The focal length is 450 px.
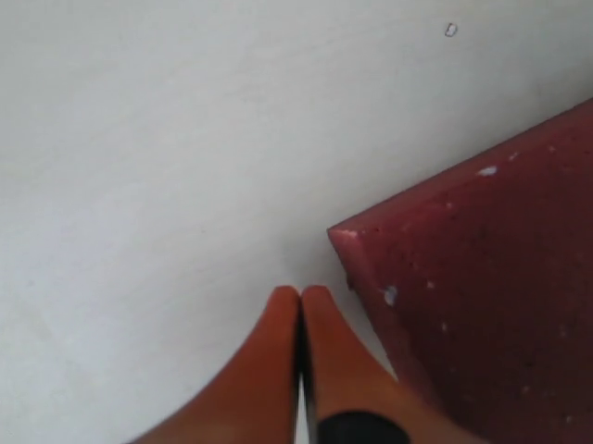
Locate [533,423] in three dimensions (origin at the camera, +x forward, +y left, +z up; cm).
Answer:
(11.4, -5.9, -5.5)

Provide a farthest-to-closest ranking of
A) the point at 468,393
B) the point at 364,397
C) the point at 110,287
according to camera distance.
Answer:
the point at 110,287
the point at 468,393
the point at 364,397

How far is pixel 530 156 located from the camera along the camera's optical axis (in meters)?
0.114

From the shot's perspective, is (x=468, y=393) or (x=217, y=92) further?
(x=217, y=92)

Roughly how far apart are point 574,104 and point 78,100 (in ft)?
0.606

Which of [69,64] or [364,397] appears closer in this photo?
[364,397]

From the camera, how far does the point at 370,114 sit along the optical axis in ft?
0.555

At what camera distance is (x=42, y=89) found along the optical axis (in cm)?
16.3

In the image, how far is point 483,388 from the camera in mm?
112

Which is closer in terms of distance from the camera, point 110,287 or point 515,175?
point 515,175

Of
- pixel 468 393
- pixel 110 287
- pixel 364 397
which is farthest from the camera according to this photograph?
pixel 110 287

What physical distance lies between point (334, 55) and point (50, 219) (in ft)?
0.384

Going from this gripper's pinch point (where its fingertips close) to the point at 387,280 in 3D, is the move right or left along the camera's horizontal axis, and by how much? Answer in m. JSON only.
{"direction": "right", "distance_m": 0.021}

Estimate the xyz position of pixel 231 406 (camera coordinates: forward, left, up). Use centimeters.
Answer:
(6.7, 0.9, -3.0)

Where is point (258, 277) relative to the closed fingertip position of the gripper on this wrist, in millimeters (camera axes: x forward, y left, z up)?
(45, 15, 4)

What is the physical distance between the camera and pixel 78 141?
0.535ft

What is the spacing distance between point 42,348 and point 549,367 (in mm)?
156

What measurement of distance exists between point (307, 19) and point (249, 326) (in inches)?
4.51

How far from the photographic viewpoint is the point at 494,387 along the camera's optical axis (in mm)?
112

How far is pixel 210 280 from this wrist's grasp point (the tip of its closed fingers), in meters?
0.055

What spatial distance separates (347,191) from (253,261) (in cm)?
4.3

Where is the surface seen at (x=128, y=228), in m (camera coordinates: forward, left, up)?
(0.163, 0.059, -0.009)

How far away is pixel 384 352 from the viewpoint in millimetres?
163

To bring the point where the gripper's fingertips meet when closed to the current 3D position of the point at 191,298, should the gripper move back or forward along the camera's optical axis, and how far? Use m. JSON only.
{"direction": "forward", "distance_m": 0.043}

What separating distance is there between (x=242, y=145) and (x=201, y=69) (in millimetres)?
32

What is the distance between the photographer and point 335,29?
171mm

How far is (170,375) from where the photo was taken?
0.161 meters
